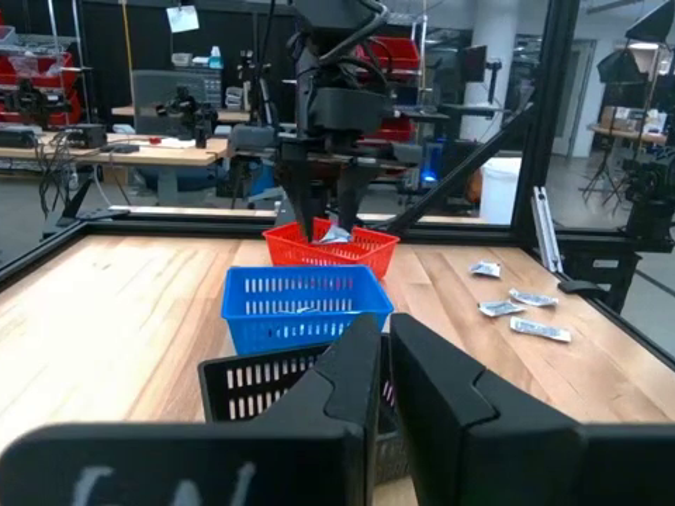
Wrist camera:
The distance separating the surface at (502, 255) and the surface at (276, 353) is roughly 20.8 inches.
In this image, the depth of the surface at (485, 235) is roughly 31.8 inches.
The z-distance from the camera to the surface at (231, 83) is 195.1 inches.
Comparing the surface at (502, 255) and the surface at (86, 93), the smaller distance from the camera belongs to the surface at (502, 255).
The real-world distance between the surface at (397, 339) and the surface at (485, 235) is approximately 29.8 inches.
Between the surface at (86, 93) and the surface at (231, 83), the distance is 56.9 inches.
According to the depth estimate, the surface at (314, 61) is 16.2 inches from the camera.
